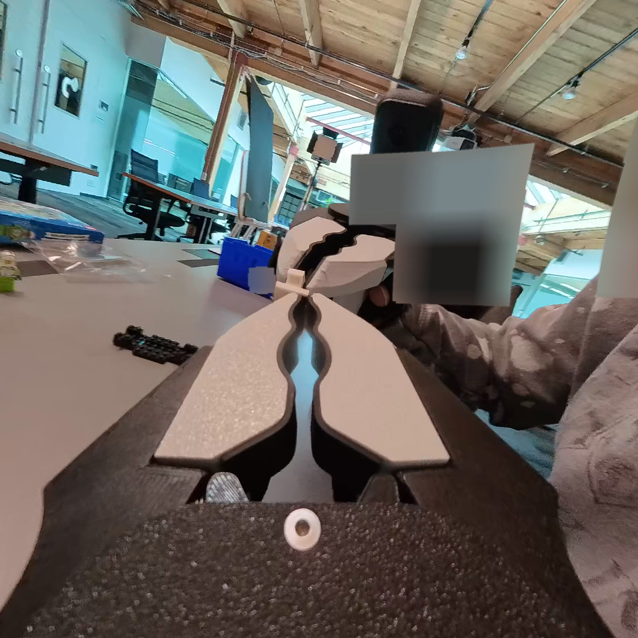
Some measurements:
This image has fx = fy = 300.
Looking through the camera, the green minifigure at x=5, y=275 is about 12.4 inches away.
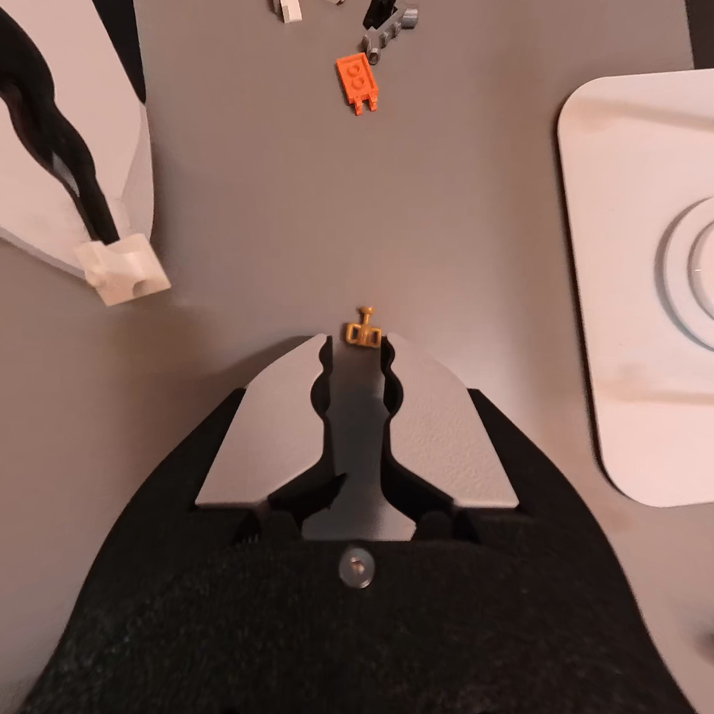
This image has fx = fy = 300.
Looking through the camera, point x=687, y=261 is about 6.0 inches away.
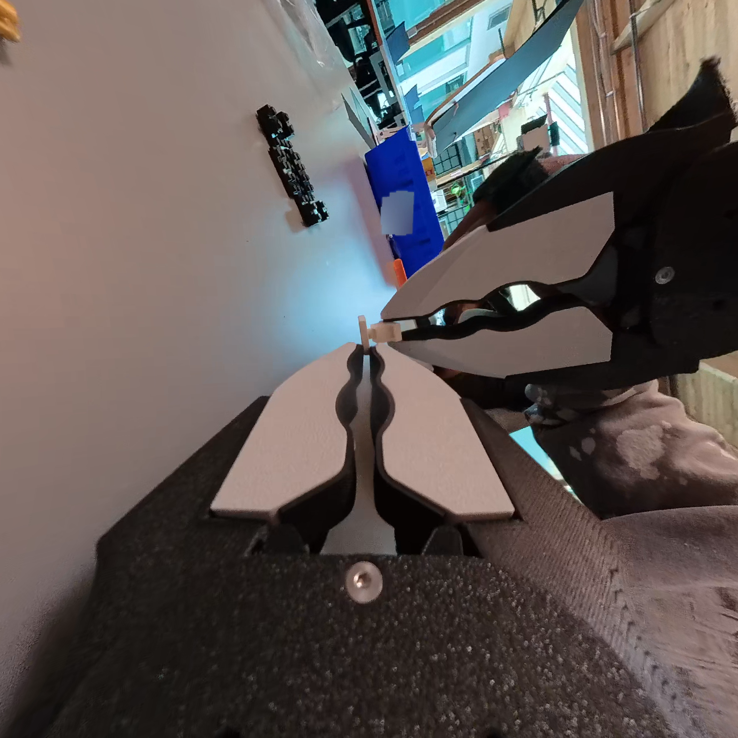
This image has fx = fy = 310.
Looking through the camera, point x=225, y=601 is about 1.8 inches away.
